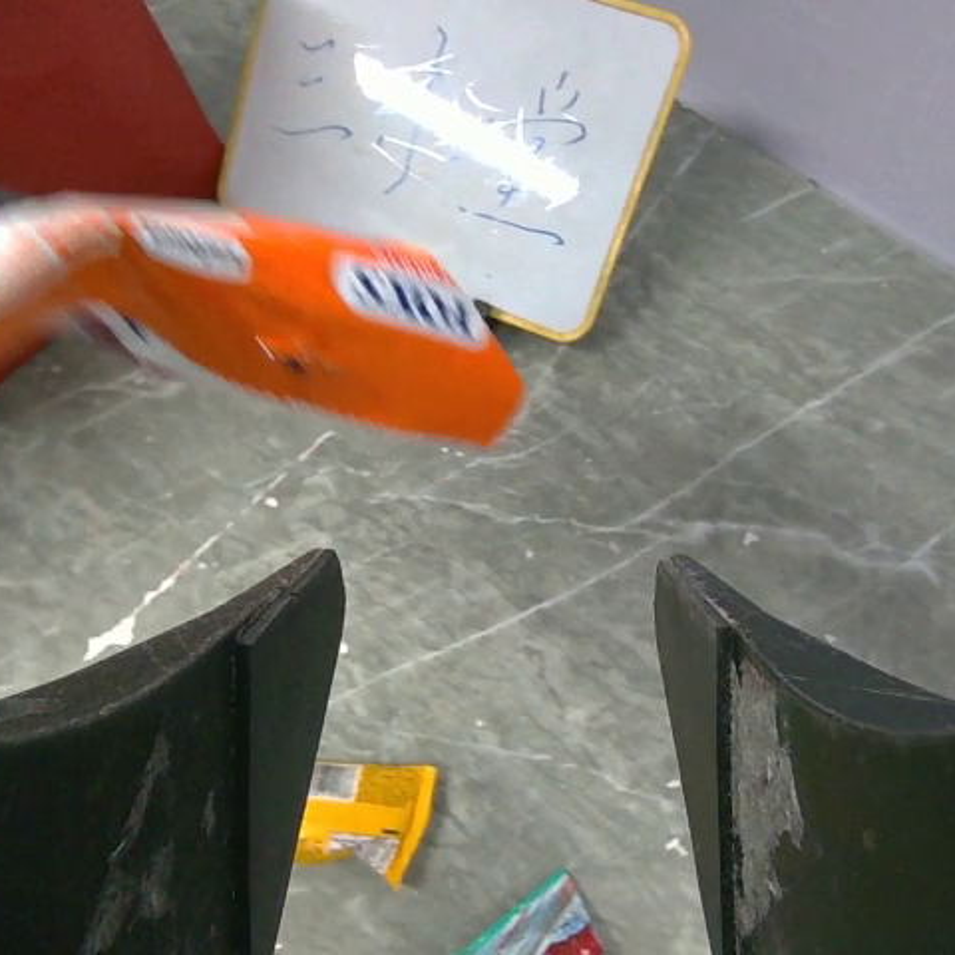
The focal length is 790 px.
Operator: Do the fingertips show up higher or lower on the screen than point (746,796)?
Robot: higher
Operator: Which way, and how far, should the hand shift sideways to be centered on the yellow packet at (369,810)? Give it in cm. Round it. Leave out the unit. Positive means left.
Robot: 9
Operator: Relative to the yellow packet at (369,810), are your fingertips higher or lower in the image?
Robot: higher
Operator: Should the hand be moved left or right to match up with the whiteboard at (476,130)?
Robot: left
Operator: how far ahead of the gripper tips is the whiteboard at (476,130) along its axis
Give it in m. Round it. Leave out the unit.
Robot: 0.43
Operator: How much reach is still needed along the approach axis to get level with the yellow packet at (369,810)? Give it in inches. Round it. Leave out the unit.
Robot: 2
